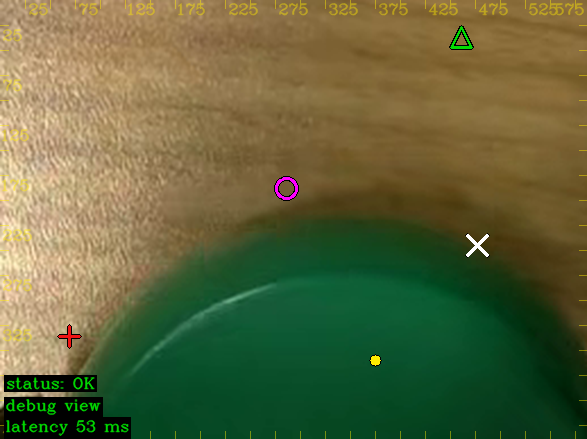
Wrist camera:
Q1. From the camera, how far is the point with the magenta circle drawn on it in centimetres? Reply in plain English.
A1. The point with the magenta circle drawn on it appears at a camera distance of 9.9 cm.

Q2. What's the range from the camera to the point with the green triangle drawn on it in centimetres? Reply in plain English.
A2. The z-distance from the camera to the point with the green triangle drawn on it is 9.5 cm.

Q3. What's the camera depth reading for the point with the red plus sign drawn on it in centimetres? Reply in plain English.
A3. The point with the red plus sign drawn on it is at a depth of 10.3 cm.

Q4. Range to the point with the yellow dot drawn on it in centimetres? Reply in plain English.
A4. Measured from the camera, the point with the yellow dot drawn on it is 8.5 cm away.

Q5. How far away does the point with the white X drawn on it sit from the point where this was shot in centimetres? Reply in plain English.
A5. From where the picture was taken, the point with the white X drawn on it is about 10.0 cm away.

